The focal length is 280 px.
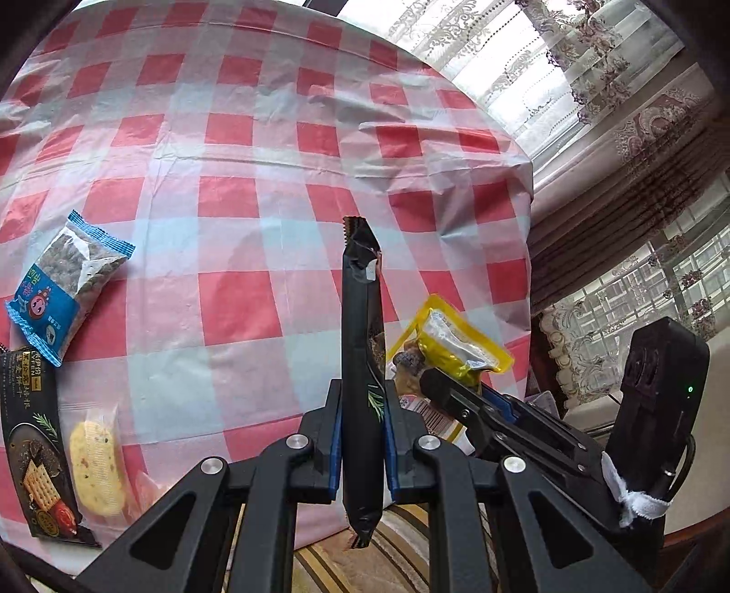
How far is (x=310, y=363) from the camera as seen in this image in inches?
7.81

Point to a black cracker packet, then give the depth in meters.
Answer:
[363, 329], 0.102 meters

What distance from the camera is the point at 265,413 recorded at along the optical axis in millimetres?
167

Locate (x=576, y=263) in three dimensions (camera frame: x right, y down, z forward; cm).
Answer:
(120.0, -28.7, 120.4)

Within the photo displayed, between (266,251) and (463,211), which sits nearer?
(266,251)

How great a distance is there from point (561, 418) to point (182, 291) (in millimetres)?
2037

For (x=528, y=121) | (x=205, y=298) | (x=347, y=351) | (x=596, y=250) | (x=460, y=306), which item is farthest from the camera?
(x=596, y=250)

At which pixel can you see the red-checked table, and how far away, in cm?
(237, 182), 22.7 cm

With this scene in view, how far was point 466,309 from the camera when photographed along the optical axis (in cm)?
32.7

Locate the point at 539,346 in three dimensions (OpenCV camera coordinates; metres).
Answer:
(1.223, 0.216, 1.626)

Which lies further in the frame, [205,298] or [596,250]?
[596,250]

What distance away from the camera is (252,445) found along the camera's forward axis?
153mm

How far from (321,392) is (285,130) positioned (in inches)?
11.74

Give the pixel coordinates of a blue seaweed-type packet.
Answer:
(68, 288)

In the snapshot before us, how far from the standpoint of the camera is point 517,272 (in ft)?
1.069

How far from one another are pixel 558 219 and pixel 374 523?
117.3 cm

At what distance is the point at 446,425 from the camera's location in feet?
0.531

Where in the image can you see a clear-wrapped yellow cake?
(96, 465)

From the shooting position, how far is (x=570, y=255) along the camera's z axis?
122.9cm

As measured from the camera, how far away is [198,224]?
0.629 feet

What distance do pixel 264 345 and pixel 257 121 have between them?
0.882 feet
